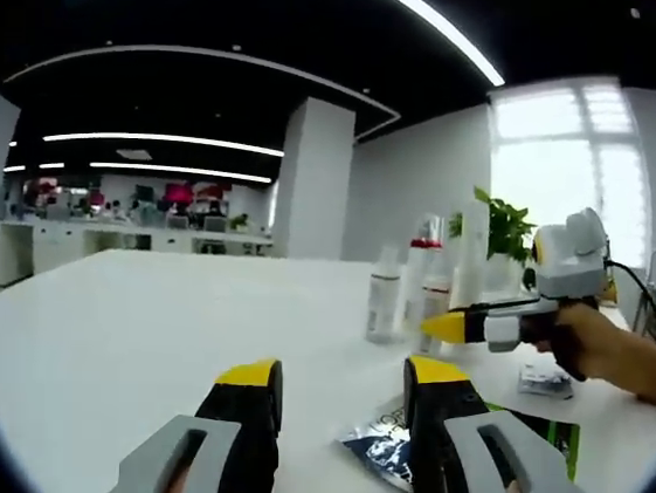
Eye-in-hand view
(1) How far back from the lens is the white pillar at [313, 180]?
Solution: About 2.828 m
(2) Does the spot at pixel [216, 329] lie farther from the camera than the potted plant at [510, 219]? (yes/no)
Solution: No
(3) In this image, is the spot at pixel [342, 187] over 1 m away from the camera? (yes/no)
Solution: Yes
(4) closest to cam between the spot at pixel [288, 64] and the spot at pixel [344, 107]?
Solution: The spot at pixel [288, 64]
